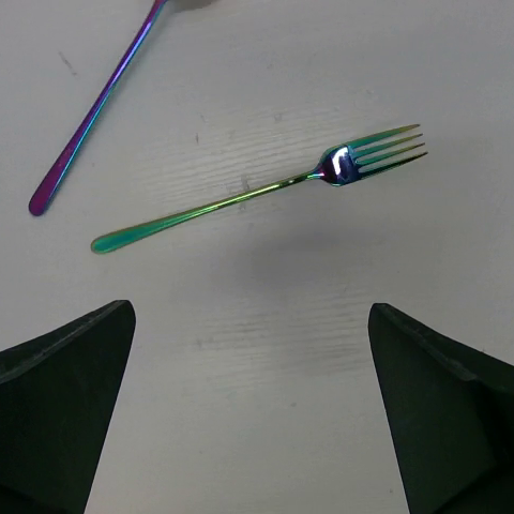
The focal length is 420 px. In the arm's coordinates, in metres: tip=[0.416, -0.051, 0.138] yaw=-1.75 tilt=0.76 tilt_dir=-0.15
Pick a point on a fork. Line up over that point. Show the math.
Fork: pixel (258, 192)
Going straight down, the gripper lands at: (264, 268)
Error right in the picture ≈ -0.005 m
Error up in the picture ≈ 0.048 m
Picture right, in the arm's axes = (cos(yaw), sin(yaw)) = (cos(-1.75), sin(-1.75)) = (-0.178, -0.984)
Picture up, in the arm's axes = (-sin(yaw), cos(yaw)) = (0.984, -0.178)
Move = error right * picture right + error up * picture up = -0.005 * (-0.178, -0.984) + 0.048 * (0.984, -0.178) = (0.048, -0.004) m
Target = tip + move = (0.416, -0.051) + (0.048, -0.004) = (0.464, -0.055) m
Distance to move = sqrt(0.048^2 + (-0.004)^2) = 0.048 m
Already lined up (within 0.02 m)? 0.048 >= 0.02, so no
